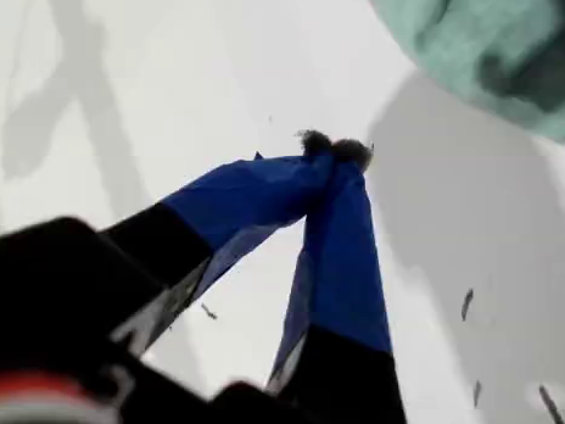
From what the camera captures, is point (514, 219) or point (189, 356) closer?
point (514, 219)

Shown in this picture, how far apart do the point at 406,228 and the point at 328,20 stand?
0.088 meters

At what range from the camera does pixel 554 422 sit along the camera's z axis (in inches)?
8.40

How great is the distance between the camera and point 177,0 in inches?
11.02

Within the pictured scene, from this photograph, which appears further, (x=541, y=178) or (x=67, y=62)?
(x=67, y=62)

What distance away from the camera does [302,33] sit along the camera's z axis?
0.799 feet

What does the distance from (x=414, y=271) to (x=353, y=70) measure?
0.273ft

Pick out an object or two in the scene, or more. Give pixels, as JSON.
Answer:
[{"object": "t-shirt", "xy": [503, 12]}]

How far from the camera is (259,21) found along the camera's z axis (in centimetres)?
25.4

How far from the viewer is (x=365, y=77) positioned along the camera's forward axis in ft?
0.757

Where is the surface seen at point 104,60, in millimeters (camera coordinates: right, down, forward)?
(-92, -79, 315)

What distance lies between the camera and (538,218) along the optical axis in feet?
0.665

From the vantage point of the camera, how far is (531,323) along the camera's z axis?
211mm

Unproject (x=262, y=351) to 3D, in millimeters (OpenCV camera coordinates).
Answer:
(-9, 67, 288)

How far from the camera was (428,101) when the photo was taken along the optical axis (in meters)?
0.217

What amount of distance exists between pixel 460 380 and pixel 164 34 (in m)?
0.203

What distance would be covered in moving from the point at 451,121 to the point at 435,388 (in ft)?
0.349

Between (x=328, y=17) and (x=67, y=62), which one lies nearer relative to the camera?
(x=328, y=17)
